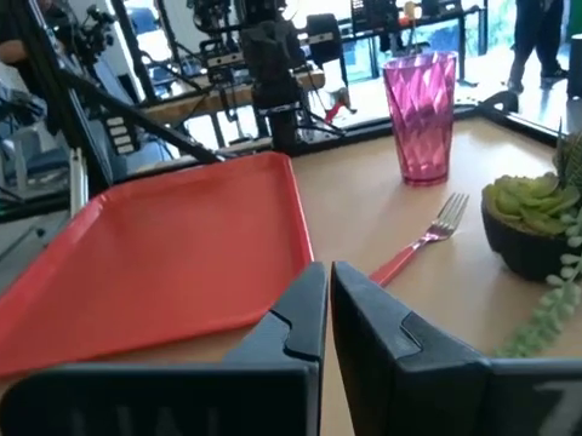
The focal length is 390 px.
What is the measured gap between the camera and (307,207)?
1.810ft

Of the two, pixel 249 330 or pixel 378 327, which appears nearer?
pixel 378 327

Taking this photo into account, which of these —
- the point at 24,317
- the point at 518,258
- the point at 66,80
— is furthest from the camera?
the point at 66,80

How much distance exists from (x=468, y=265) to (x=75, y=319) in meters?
0.389

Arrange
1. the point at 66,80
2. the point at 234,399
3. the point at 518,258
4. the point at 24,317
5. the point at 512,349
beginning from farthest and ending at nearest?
1. the point at 66,80
2. the point at 24,317
3. the point at 518,258
4. the point at 512,349
5. the point at 234,399

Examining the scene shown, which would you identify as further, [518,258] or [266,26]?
[266,26]

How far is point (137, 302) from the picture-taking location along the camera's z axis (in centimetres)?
41.4

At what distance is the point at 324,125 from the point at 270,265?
45.7 centimetres

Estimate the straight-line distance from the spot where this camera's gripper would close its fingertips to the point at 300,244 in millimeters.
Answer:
326

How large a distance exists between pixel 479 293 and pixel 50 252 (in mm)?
518

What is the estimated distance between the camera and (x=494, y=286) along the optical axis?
32.3 centimetres

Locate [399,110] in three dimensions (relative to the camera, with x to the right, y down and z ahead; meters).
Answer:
(0.138, -0.137, 0.502)

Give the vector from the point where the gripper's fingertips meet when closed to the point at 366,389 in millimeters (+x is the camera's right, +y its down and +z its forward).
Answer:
(2, 14, -35)

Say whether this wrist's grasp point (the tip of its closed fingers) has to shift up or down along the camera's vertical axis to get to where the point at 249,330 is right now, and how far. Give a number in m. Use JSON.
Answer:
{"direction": "down", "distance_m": 0.076}

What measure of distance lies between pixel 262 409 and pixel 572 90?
4614 millimetres

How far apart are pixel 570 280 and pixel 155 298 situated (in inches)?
14.60

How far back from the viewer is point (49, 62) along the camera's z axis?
66.9 cm

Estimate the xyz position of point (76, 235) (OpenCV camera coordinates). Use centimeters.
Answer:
(-31.5, 2.6, 58.7)

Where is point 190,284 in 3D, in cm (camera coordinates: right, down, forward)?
(-10.6, 7.0, 42.4)

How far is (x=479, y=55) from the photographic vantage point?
5100 mm

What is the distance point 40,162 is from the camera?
3.145 metres

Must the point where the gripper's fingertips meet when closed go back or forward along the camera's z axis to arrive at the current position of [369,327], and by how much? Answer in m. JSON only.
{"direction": "back", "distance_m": 0.037}

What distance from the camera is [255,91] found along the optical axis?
705mm

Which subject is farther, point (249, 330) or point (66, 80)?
point (66, 80)

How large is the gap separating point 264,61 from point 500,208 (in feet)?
1.571

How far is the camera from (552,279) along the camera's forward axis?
295 millimetres

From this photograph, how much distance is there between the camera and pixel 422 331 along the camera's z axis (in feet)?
0.224
